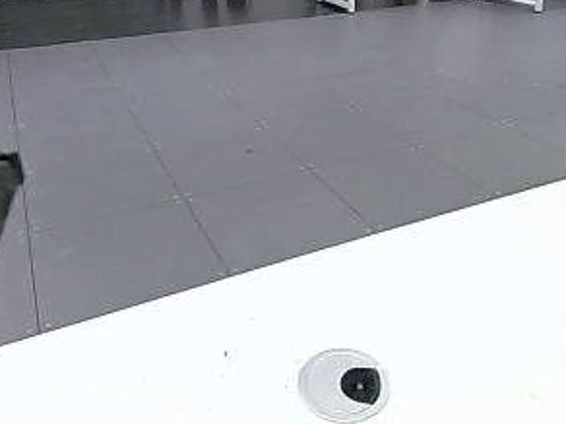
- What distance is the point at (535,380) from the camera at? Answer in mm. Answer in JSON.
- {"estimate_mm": 395}
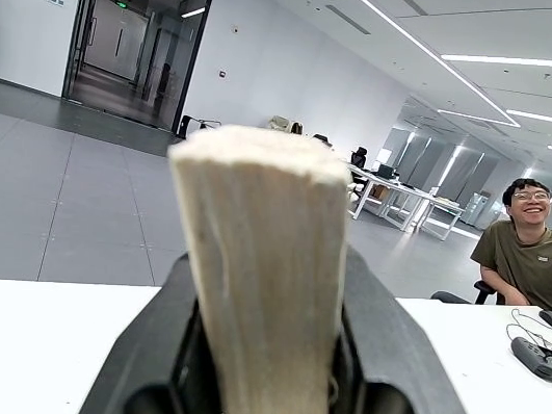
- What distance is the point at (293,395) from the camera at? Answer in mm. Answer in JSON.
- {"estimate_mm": 63}
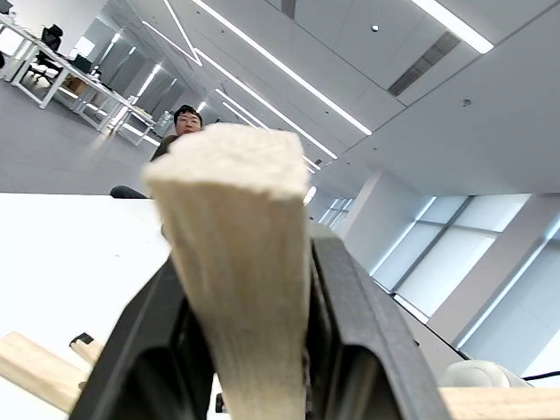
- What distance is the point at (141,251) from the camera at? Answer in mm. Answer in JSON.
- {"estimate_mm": 630}
